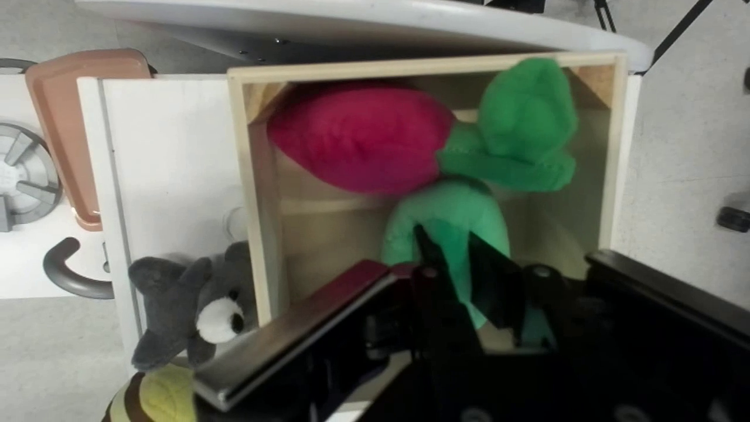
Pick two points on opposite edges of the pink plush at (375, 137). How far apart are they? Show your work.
True span: about 6.3 cm
Edges: (279, 110), (435, 155)
Span in pixels = sqrt((435 - 279)^2 + (155 - 110)^2) = 162 px
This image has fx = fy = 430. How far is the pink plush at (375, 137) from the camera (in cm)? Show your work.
Distance = focal length * true span / span in pixels = 430 * 6.3 / 162 = 16.7 cm
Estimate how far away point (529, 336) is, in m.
0.105
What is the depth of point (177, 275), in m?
0.196
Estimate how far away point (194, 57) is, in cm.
94.0
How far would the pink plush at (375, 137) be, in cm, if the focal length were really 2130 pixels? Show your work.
Distance = focal length * true span / span in pixels = 2130 * 6.3 / 162 = 82.8 cm
